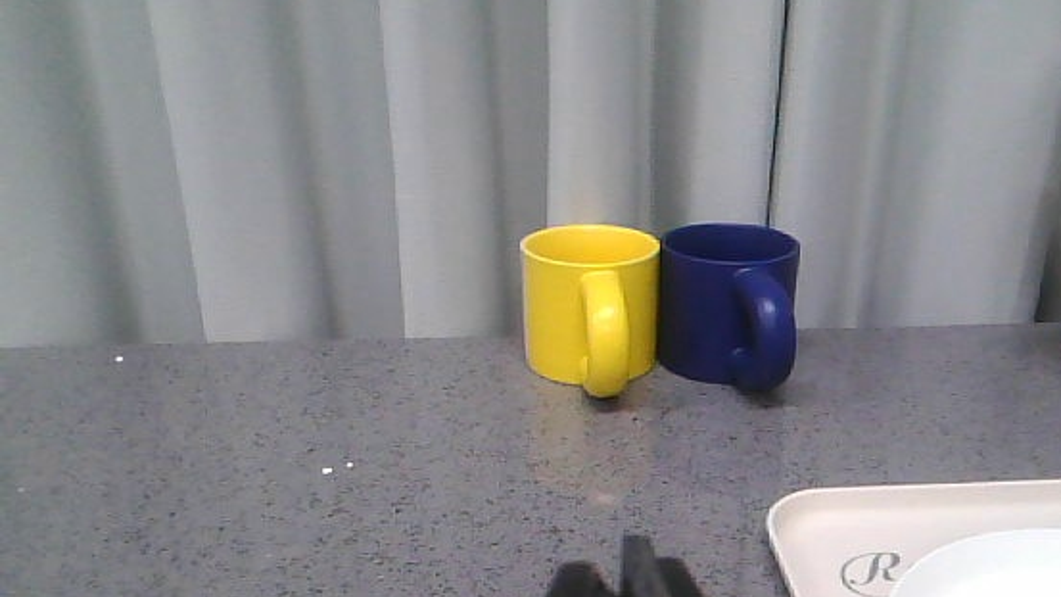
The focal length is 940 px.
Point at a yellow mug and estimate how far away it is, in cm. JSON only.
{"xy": [589, 273], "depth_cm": 56.4}
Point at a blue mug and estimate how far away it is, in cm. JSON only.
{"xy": [726, 327], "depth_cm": 58.4}
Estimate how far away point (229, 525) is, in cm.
45.7
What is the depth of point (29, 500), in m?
0.48
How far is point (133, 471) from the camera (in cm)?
50.4
